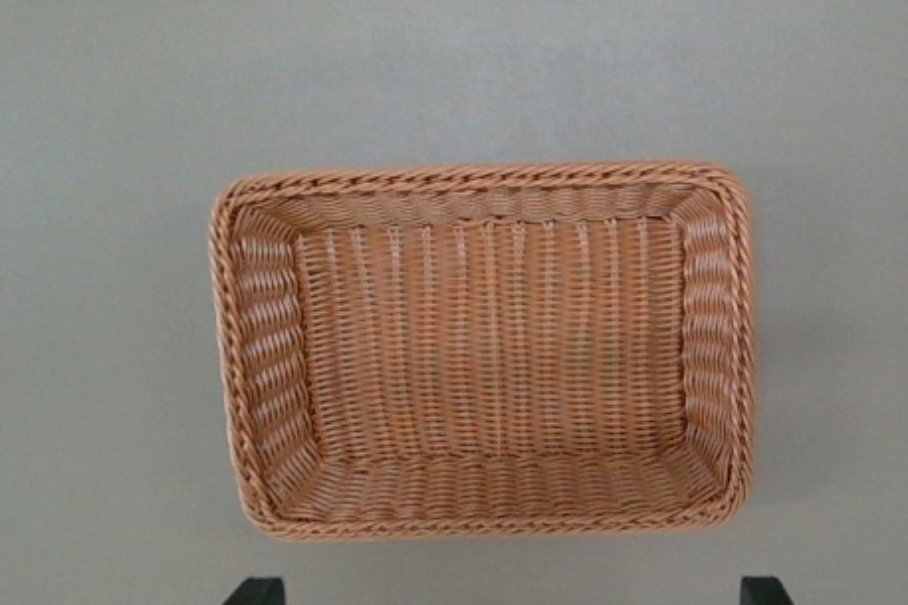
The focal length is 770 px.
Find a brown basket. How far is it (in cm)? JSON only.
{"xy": [470, 350], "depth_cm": 54.9}
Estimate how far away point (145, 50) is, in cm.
51.5
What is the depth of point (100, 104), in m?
0.520
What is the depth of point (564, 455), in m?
0.563
